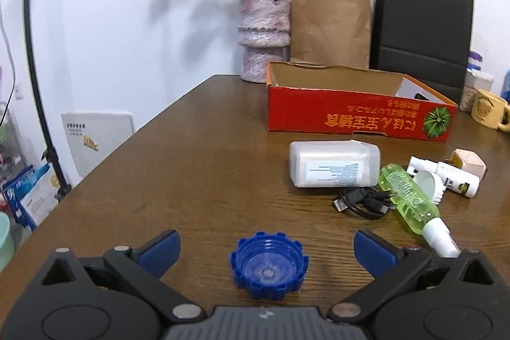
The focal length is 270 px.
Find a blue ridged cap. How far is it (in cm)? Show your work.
Location: (268, 264)
Endpoints: (230, 263), (307, 268)
Span in the image = sqrt((307 - 230)**2 + (268 - 263)**2) = 77 px
Actual span ~ 5.2 cm
Depth = focal length * actual span / span in the image = 270 * 5.2 / 77 = 18.2 cm
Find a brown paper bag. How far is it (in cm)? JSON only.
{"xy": [331, 18], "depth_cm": 60.1}
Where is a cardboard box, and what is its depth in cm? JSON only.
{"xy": [308, 98], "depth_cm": 37.9}
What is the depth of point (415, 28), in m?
0.53
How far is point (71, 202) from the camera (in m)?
0.25
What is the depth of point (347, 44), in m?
0.62
